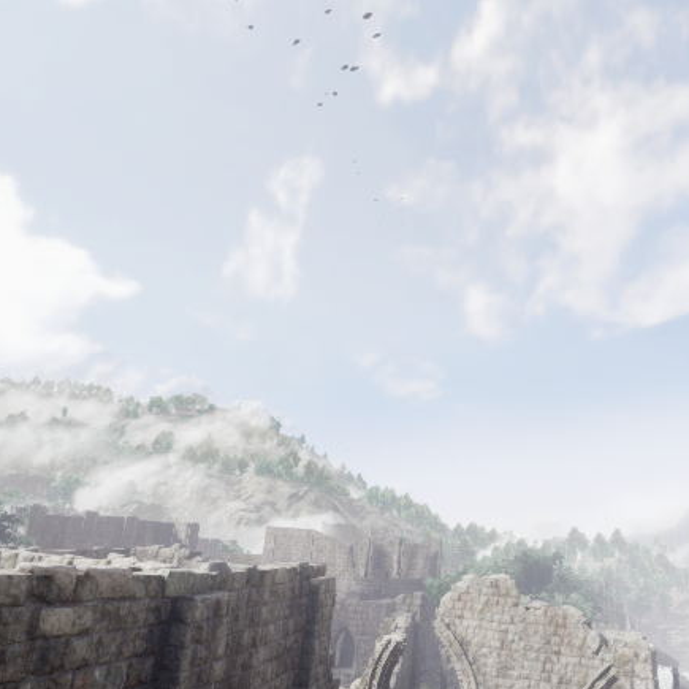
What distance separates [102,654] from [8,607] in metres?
1.76

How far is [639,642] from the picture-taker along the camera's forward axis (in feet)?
69.3

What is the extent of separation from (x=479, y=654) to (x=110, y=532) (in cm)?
5257

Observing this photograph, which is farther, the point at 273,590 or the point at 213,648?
the point at 273,590

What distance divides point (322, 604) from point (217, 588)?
478cm

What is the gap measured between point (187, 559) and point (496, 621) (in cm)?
1185

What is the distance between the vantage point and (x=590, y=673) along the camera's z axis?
13468 millimetres

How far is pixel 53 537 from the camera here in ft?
173

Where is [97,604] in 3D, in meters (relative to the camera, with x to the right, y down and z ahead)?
(-3.36, 3.64, 6.81)

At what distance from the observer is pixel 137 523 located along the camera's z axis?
5783 centimetres

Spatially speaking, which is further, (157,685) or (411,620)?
(411,620)

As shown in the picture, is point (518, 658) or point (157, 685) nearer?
point (157, 685)

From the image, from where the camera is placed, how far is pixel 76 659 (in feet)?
21.2

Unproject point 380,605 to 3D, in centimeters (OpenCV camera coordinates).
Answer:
(281, 2004, 3600)

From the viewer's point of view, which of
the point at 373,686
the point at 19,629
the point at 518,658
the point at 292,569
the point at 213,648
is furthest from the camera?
the point at 373,686

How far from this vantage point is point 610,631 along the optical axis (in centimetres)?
2653

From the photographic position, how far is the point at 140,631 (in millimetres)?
7476

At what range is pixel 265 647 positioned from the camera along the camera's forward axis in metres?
10.7

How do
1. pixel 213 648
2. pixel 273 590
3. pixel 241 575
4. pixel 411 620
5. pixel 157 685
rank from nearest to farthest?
pixel 157 685
pixel 213 648
pixel 241 575
pixel 273 590
pixel 411 620

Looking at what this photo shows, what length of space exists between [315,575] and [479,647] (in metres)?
6.05

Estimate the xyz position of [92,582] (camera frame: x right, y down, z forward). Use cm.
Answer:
(-339, 332, 679)

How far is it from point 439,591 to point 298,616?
3673cm

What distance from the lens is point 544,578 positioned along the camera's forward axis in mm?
50306
